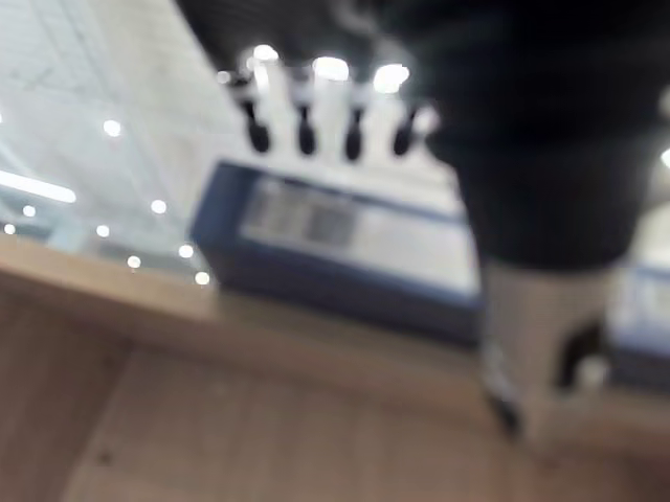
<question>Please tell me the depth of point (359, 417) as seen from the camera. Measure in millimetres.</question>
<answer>About 401 mm.</answer>
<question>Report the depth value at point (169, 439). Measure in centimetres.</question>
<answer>About 37.3 cm.</answer>
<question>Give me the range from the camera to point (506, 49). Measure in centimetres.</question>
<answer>About 4.9 cm.</answer>
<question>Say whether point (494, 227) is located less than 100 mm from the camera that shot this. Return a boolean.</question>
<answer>True</answer>
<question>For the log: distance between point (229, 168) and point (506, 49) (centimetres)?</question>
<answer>About 16.2 cm.</answer>
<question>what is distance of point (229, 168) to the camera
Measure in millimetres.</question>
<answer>About 183 mm.</answer>
